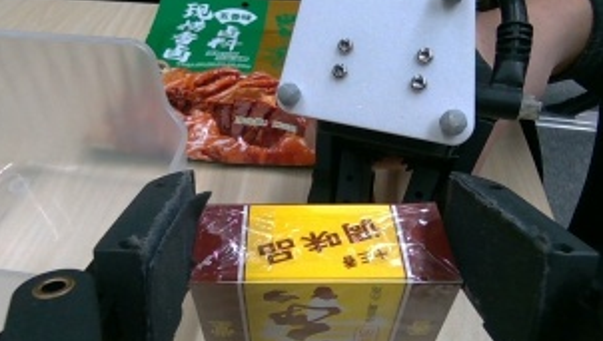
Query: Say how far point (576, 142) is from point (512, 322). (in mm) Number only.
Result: 1331
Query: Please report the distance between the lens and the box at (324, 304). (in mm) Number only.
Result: 84
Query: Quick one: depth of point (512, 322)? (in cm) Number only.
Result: 7.2
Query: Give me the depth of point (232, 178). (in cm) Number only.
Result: 27.7
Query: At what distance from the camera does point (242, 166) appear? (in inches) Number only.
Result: 11.2
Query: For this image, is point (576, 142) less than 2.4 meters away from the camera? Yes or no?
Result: yes
